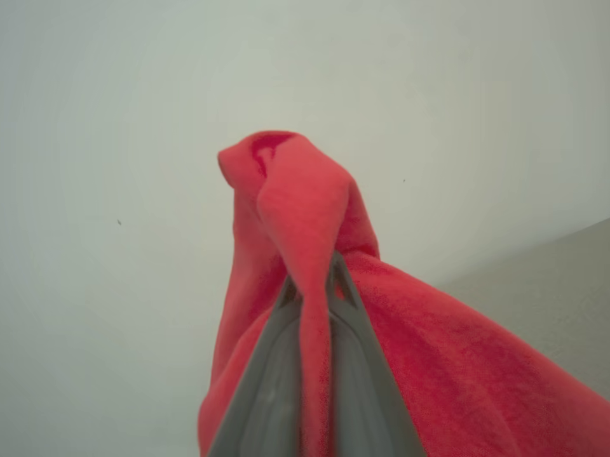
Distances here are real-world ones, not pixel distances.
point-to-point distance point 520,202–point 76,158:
35.4 inches
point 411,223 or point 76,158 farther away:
Point 411,223
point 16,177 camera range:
18.5 inches
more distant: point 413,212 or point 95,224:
Point 413,212
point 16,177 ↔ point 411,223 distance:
26.6 inches
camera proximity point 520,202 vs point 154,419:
Point 154,419
